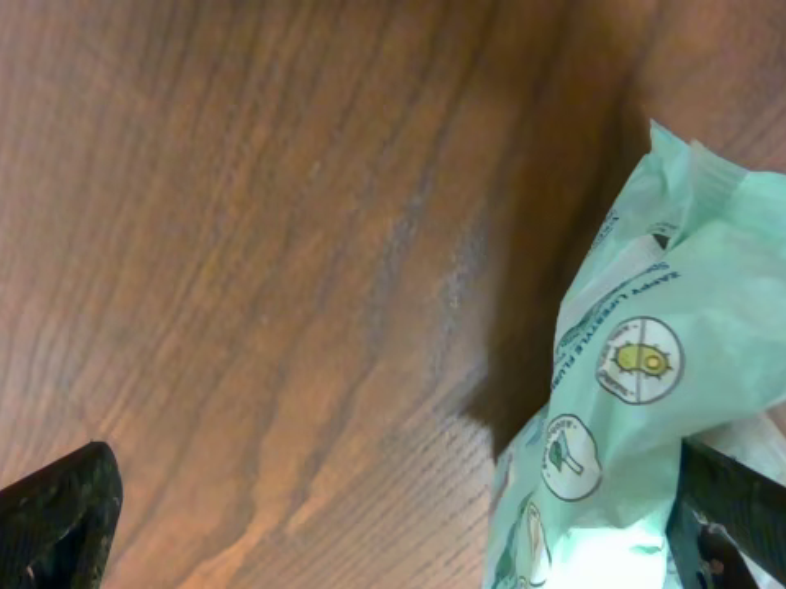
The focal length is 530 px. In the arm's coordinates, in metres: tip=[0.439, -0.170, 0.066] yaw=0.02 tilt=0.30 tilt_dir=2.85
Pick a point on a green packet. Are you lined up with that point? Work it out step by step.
Green packet: at (734, 300)
Where the gripper would land: (449, 328)
Gap right in the image ≈ 0.055 m
Gap up in the image ≈ 0.035 m
Image right, in the arm's axes = (cos(yaw), sin(yaw)) = (cos(0.02), sin(0.02)) = (1.000, 0.020)
Image up, in the arm's axes = (-sin(yaw), cos(yaw)) = (-0.020, 1.000)
Move = gap right · image right + gap up · image up = 0.055 · (1.000, 0.020) + 0.035 · (-0.020, 1.000) = (0.054, 0.036) m
Goal = tip + move = (0.439, -0.170) + (0.054, 0.036) = (0.493, -0.134) m
Distance to move = √(0.054² + 0.036²) = 0.065 m
Lined up (within 0.02 m)? 0.065 ≥ 0.02, so no
